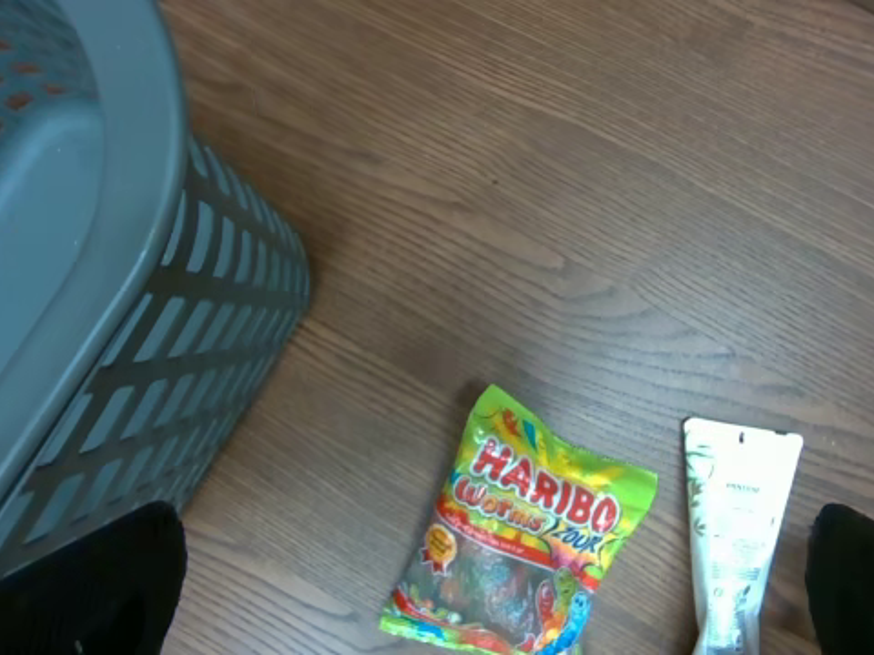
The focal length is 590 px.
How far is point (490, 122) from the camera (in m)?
0.415
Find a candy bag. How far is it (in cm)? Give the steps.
Pixel: (543, 506)
Edge pixels: (435, 506), (600, 580)
Size in pixels = sqrt((600 - 435)^2 + (580 - 506)^2) = 181 px
True size: about 12.3 cm
Distance from the camera = focal length * true size / size in pixels = 590 * 12.3 / 181 = 40.1 cm
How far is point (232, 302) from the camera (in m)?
0.250
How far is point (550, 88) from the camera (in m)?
0.414
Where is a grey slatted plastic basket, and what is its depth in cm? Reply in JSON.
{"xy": [106, 288], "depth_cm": 15.3}
